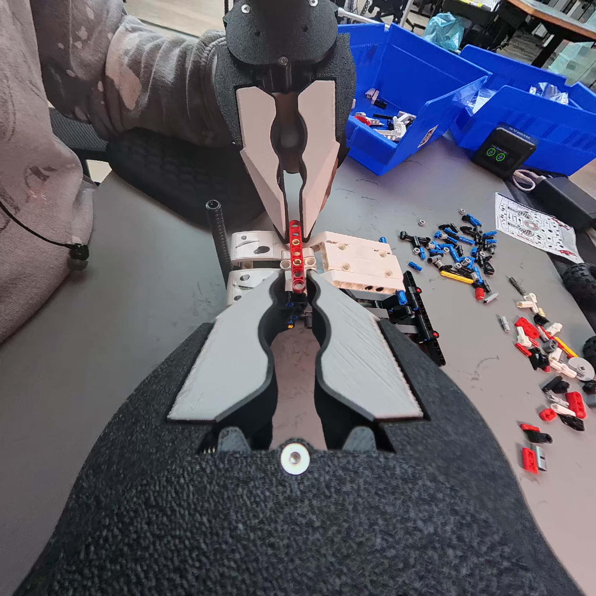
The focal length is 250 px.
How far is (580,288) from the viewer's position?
314 mm

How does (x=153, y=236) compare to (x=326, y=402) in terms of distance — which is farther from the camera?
(x=153, y=236)

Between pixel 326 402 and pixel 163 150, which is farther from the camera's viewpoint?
pixel 163 150

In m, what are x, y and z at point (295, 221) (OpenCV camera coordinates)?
(-0.002, -0.051, 0.166)

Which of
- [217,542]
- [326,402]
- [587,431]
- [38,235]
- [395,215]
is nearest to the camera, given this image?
[217,542]

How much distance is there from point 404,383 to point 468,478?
0.95 inches

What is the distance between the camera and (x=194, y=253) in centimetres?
24.1

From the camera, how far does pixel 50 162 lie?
20.5 centimetres

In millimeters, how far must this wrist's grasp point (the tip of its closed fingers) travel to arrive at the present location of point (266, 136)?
92

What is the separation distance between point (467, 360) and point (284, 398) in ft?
0.599

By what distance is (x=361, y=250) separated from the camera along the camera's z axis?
169mm

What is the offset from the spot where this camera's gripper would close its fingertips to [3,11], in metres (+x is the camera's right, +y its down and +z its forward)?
(-0.195, -0.176, 0.013)

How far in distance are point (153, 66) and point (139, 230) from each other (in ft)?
0.535

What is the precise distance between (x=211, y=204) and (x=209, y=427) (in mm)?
101

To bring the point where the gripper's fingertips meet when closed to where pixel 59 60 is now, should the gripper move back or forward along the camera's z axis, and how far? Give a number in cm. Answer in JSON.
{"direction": "forward", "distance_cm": 8.3}

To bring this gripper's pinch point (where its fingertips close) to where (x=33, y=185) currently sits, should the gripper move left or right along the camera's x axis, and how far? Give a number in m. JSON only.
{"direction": "left", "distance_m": 0.203}

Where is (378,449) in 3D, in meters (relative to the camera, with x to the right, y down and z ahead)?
(0.020, 0.038, 0.062)

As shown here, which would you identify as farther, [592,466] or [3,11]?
[592,466]

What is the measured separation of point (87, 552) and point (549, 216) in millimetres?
611

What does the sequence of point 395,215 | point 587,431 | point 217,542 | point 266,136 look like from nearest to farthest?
point 217,542 < point 266,136 < point 587,431 < point 395,215

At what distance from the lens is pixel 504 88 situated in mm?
401

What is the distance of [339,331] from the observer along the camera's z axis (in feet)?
0.300

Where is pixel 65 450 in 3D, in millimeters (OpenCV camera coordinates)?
(-139, 91, 150)

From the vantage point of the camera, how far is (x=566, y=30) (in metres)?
2.063

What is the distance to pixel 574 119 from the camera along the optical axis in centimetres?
43.1

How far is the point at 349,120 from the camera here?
0.343m
